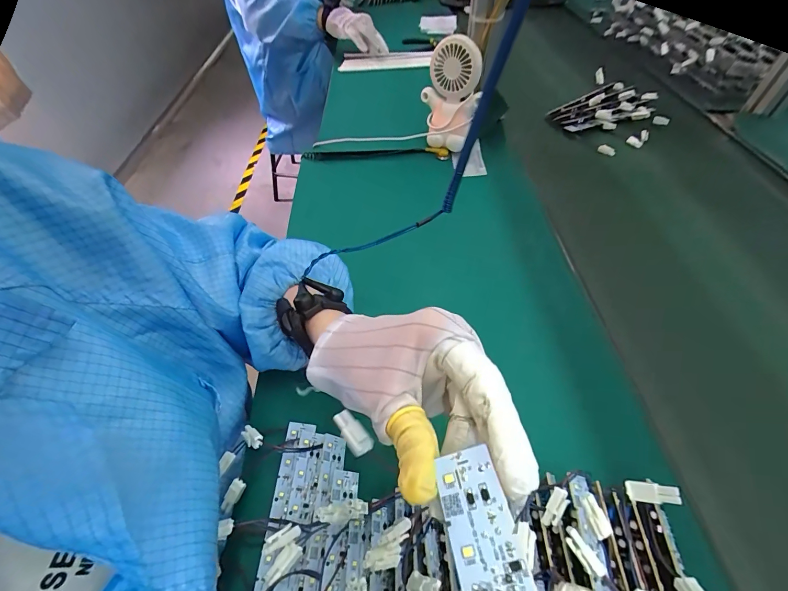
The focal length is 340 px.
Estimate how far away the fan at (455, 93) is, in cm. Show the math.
Edges: (466, 36), (435, 147)
Actual span ≈ 17.9 cm
Apparent span = √((466 - 435)² + (147 - 36)²) = 115 px
Depth = focal length · actual span / apparent span = 340 · 17.9 / 115 = 52.9 cm
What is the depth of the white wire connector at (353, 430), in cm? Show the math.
Edges: (338, 413), (367, 452)
Actual span ≈ 2.7 cm
Apparent span = √((367 - 338)² + (452 - 413)²) = 49 px
Depth = focal length · actual span / apparent span = 340 · 2.7 / 49 = 18.7 cm
